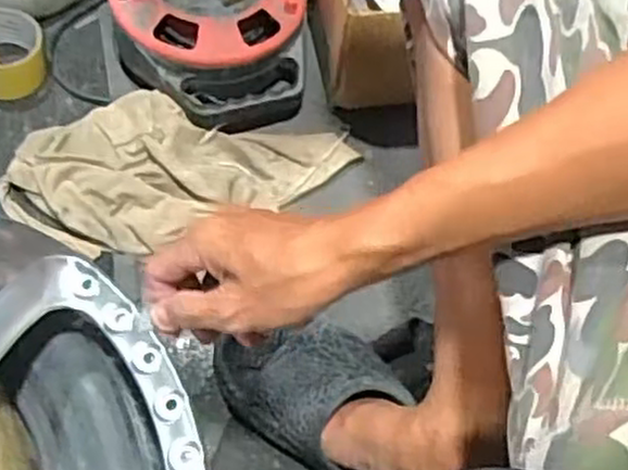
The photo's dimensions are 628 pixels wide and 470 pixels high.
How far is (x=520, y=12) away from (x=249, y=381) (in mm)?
357

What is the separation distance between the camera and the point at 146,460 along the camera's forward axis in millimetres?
503

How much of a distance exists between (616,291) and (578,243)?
0.140 feet

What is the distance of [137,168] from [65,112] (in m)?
0.141

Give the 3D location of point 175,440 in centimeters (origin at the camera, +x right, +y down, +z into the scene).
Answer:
(-8.0, 11.9, 45.4)

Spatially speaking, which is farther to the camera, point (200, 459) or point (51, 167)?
point (51, 167)

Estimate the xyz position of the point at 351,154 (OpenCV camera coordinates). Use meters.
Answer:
(0.037, -0.081, 0.824)

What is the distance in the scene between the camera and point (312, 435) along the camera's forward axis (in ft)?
2.020

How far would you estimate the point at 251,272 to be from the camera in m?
0.425

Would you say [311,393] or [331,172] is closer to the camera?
[311,393]

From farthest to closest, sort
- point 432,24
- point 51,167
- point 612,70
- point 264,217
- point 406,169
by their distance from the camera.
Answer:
point 406,169, point 51,167, point 432,24, point 264,217, point 612,70

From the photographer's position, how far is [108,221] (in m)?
0.753

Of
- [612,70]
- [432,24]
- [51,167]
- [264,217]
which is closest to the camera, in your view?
[612,70]

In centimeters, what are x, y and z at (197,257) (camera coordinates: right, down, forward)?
(-6.6, 1.3, 44.8)

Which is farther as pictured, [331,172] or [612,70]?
[331,172]

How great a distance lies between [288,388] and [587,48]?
1.099 ft

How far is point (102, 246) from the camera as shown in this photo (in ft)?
2.461

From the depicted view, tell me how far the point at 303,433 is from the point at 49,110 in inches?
17.88

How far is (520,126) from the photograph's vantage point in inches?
15.79

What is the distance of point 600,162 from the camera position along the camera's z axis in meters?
0.371

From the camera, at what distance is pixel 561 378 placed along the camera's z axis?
37.2 centimetres

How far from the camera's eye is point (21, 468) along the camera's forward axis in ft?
1.603

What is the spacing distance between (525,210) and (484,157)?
0.104ft
